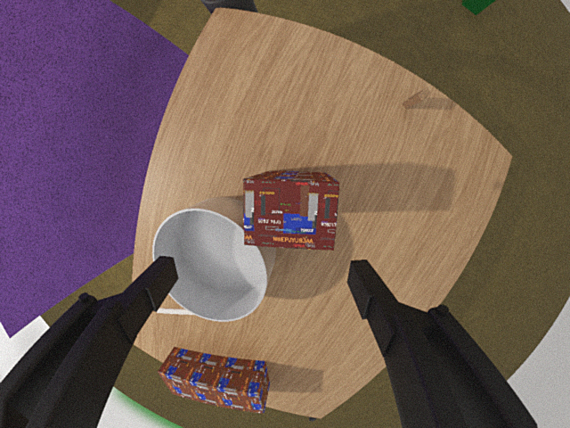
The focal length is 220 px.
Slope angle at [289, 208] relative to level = 0 deg
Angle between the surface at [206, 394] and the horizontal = 0 deg
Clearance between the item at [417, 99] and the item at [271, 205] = 167 millimetres
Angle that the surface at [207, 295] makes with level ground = 90 deg
